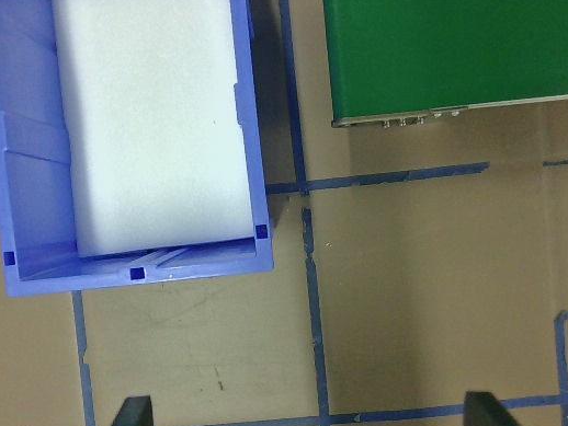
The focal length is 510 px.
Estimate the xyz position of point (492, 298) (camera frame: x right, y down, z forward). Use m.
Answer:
(0.207, 0.085, 0.510)

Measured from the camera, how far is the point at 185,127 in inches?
18.91

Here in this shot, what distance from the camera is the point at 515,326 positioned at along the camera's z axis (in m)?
0.51

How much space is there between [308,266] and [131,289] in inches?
7.22

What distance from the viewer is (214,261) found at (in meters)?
0.39

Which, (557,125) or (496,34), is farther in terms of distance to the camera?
(557,125)

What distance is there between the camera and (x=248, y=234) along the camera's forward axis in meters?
0.48

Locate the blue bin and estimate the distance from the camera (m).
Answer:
(26, 180), 0.405 m

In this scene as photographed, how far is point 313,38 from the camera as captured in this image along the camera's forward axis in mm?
504

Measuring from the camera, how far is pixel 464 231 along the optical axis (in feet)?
1.67

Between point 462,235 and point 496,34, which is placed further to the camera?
point 462,235

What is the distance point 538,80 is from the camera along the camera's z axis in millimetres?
430

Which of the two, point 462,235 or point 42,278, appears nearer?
point 42,278

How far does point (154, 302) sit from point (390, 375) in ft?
0.83

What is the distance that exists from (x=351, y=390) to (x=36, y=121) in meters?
0.39

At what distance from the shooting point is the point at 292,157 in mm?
508

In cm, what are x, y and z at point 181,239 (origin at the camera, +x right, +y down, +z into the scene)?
(-9.8, 2.5, 48.0)

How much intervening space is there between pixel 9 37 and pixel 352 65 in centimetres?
28.1
